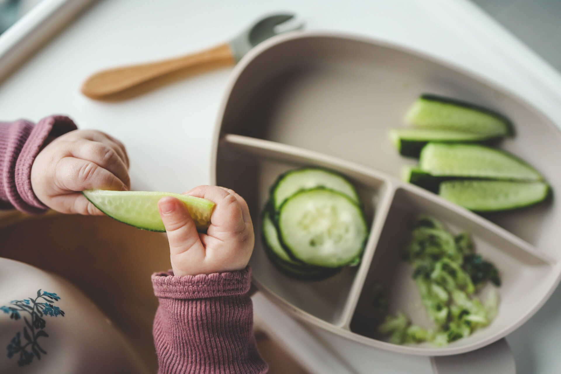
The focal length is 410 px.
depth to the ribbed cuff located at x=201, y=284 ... 22.6 cm
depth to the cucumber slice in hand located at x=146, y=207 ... 21.4 cm
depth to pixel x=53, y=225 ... 27.7 cm
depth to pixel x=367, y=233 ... 32.5 cm
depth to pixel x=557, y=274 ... 31.1 cm
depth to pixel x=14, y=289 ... 23.0 cm
